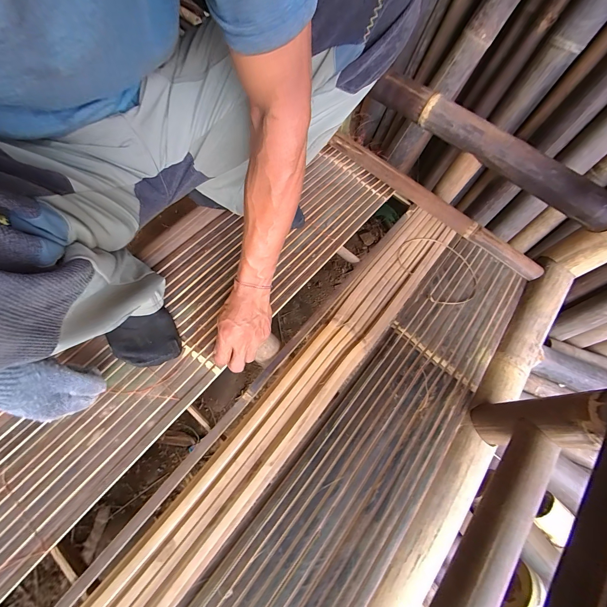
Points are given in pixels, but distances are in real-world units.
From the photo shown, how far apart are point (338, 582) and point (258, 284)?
1.303 feet

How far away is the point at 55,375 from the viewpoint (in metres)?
0.35

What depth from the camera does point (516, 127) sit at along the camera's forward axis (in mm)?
733

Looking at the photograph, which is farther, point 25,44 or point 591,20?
point 591,20

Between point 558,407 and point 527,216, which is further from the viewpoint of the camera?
point 527,216

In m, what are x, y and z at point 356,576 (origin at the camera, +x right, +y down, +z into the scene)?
(0.068, 0.346, 0.363)

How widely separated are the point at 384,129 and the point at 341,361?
94.7 centimetres

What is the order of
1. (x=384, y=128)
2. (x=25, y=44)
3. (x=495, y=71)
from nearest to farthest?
(x=25, y=44), (x=495, y=71), (x=384, y=128)

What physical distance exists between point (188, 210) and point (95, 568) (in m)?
0.88

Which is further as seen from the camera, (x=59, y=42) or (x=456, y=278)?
(x=456, y=278)

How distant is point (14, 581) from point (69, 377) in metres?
0.25

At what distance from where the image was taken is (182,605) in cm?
34.2

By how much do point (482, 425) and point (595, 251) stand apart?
40.5 centimetres

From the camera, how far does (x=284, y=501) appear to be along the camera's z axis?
39.5cm

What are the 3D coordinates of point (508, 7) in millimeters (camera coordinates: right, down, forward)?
(457, -661, 637)

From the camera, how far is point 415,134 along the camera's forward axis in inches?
35.76

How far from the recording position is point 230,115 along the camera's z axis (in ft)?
1.17

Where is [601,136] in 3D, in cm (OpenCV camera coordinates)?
(65.6, -36.7, 62.8)

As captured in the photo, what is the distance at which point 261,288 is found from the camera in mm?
418

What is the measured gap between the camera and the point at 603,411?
0.903 ft

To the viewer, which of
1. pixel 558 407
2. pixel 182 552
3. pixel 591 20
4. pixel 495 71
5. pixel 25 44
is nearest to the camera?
pixel 25 44

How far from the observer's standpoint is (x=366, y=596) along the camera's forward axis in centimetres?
35.6

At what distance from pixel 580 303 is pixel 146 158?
1092 millimetres
